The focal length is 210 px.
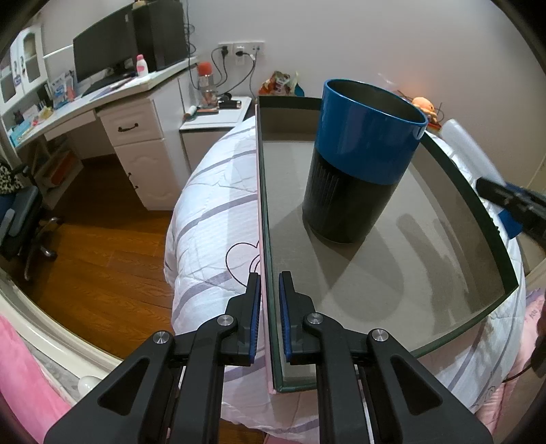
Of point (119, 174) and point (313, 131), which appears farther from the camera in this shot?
point (119, 174)

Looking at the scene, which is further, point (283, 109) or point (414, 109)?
point (283, 109)

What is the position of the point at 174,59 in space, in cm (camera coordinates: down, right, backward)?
(-76.6, -43.1, -68.4)

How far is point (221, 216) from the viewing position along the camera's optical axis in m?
0.182

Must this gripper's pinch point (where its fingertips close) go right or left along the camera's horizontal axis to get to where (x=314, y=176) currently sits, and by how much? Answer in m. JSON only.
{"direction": "right", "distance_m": 0.033}

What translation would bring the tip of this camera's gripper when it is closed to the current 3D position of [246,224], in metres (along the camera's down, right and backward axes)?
(-0.034, -0.017, -0.045)

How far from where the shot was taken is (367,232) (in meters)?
0.159

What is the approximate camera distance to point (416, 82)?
0.794 m

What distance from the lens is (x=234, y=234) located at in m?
0.170

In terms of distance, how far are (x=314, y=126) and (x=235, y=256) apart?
204mm

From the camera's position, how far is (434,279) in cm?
14.2

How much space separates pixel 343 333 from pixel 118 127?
0.984m

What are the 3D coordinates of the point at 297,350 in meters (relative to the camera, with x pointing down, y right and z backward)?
(0.045, 0.011, -0.065)

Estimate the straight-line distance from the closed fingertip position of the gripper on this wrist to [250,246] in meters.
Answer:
0.039

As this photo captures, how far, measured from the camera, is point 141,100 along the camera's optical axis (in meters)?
0.575

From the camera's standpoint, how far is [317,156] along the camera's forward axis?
0.415 ft

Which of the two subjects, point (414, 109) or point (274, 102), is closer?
point (414, 109)

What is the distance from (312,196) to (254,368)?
127 millimetres

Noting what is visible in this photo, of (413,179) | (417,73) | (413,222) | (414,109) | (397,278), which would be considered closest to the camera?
(414,109)

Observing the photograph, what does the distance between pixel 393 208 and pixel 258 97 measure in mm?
201

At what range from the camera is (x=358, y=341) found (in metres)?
0.069

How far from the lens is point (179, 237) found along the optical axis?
0.596 feet

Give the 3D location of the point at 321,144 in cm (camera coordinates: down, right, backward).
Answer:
(-4.8, 3.3, -11.8)

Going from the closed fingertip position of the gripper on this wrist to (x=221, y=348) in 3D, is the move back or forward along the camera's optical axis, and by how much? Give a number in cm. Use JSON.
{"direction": "back", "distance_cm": 6.4}

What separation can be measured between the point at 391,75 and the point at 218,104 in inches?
38.95

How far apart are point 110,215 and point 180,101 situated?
0.836 metres

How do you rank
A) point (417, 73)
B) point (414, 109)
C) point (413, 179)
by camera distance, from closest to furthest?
point (414, 109) → point (413, 179) → point (417, 73)
